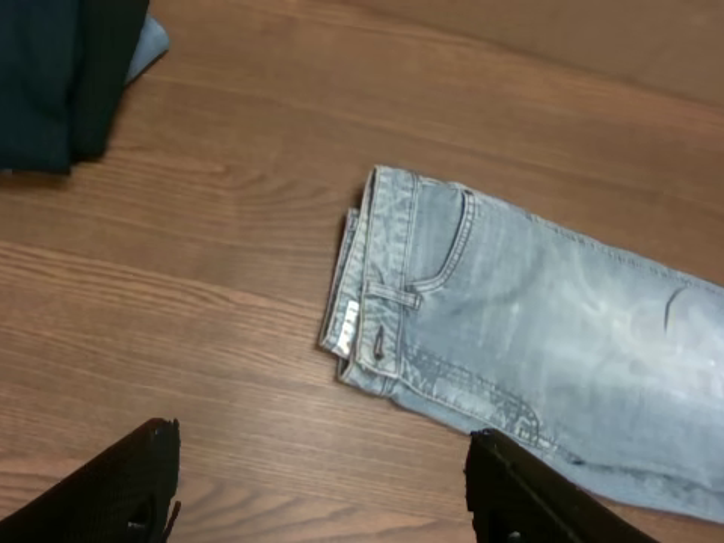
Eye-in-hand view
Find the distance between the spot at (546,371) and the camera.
45.3 centimetres
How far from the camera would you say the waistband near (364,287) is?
43.5 centimetres
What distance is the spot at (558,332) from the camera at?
46.5 centimetres
